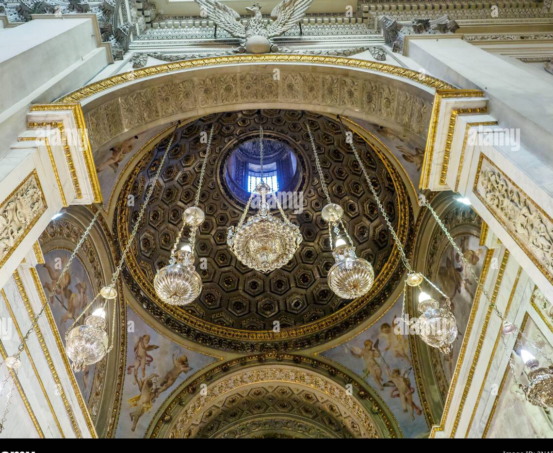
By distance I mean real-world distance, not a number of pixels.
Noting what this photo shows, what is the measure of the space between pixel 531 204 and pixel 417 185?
5.42m

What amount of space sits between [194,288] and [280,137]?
7.84 m

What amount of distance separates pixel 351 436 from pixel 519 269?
7.59 metres

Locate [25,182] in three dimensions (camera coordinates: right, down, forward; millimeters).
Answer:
(-2509, -439, 4465)

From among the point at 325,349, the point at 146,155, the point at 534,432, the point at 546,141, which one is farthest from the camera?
the point at 325,349

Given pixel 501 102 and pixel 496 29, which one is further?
pixel 496 29

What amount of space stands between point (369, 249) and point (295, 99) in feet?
19.1

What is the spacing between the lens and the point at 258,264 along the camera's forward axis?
19.5ft

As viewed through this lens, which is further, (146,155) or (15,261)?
(146,155)

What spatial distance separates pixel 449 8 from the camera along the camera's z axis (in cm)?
842

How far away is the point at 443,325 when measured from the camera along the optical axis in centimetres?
415

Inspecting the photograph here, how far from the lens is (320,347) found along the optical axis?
39.1 ft

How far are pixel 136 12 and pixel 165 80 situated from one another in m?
2.66

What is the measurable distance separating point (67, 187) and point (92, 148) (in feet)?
3.32

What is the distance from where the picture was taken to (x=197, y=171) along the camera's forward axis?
39.7ft

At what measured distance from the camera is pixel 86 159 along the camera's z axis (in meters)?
5.21

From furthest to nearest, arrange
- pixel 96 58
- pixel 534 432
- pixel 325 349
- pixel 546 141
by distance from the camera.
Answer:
pixel 325 349 → pixel 96 58 → pixel 534 432 → pixel 546 141

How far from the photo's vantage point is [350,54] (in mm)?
7357

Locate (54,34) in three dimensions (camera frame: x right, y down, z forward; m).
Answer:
(-3.01, -2.60, 6.03)

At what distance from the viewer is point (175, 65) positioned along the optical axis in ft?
22.6

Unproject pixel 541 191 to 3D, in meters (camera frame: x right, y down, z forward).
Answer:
(2.27, -0.30, 3.82)

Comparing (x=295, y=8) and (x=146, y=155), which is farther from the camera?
(x=146, y=155)

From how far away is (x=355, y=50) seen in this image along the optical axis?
7.40 meters
